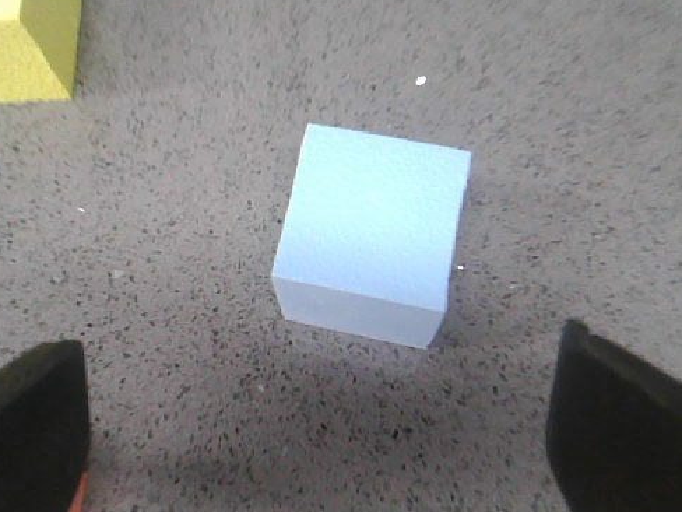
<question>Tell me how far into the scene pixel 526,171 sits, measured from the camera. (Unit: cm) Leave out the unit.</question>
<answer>31</answer>
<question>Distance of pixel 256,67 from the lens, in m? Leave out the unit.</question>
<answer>0.33</answer>
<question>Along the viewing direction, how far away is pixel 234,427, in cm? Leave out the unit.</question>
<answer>27</answer>
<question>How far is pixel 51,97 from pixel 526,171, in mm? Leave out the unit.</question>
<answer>226</answer>
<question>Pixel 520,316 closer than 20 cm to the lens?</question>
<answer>No</answer>
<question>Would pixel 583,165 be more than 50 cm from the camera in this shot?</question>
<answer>No</answer>
